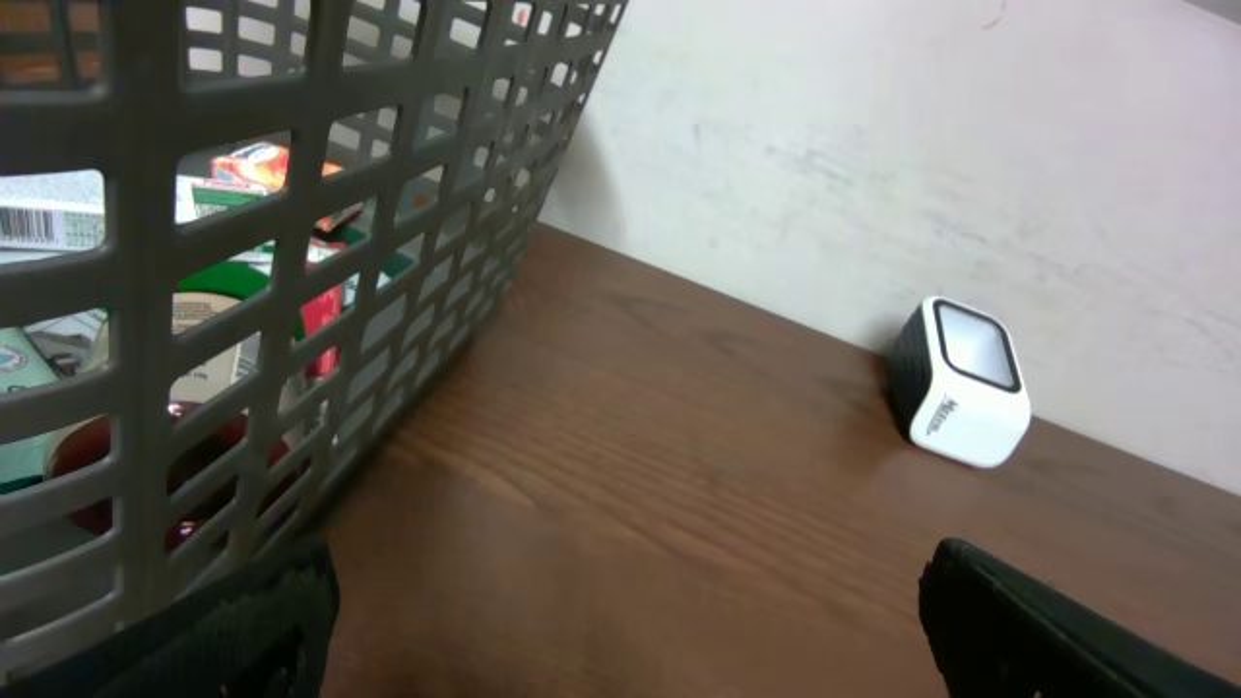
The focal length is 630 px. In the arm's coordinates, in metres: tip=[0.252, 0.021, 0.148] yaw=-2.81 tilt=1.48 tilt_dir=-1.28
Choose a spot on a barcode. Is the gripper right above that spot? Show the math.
Barcode: at (28, 225)
Spot straight below the gripper: below the image
Gap right in the image: about -0.241 m
Gap up in the image: about 0.200 m
Image right, in the arm's axes = (cos(yaw), sin(yaw)) = (cos(-2.81), sin(-2.81)) = (-0.946, -0.326)
Image up, in the arm's axes = (-sin(yaw), cos(yaw)) = (0.326, -0.946)
Move = gap right * image right + gap up * image up = -0.241 * (-0.946, -0.326) + 0.200 * (0.326, -0.946) = (0.293, -0.111) m
Goal = tip + move = (0.252, 0.021) + (0.293, -0.111) = (0.545, -0.090) m
Length of the move = sqrt(0.293^2 + (-0.111)^2) = 0.313 m
Lined up (within 0.02 m)? 0.313 >= 0.02, so no
